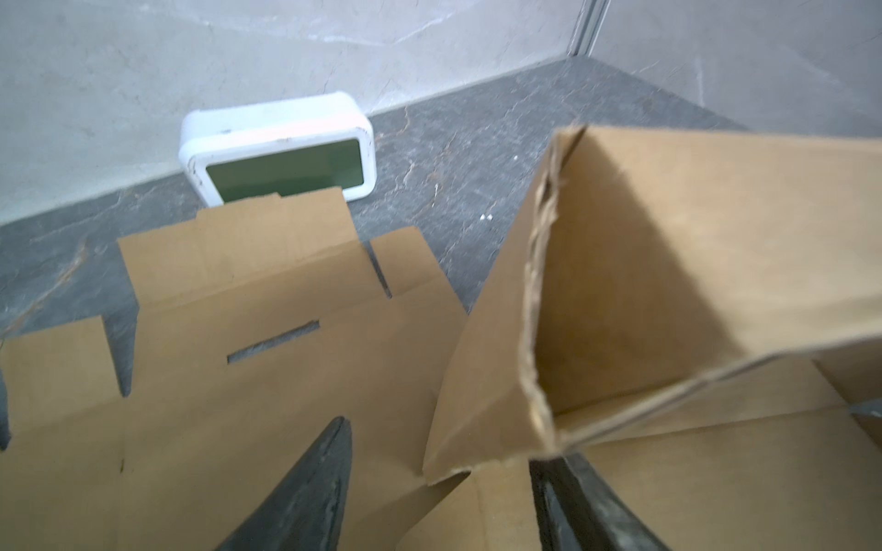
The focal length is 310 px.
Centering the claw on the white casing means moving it 12.5 centimetres to the left and 6.7 centimetres up.
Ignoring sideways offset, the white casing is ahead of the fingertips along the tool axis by 17.8 centimetres.
